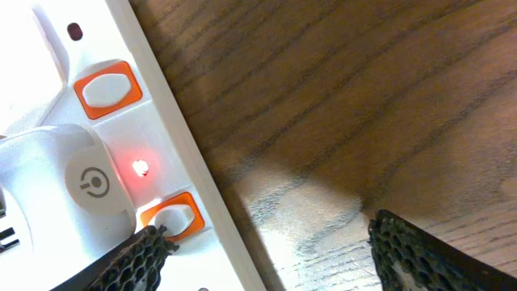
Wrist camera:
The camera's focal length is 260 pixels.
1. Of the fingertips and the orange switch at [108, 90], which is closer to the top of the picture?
the orange switch at [108, 90]
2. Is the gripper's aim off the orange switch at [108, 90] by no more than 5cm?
no
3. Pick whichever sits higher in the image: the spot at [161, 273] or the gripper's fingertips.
the gripper's fingertips
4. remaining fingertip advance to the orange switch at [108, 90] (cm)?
2.4cm
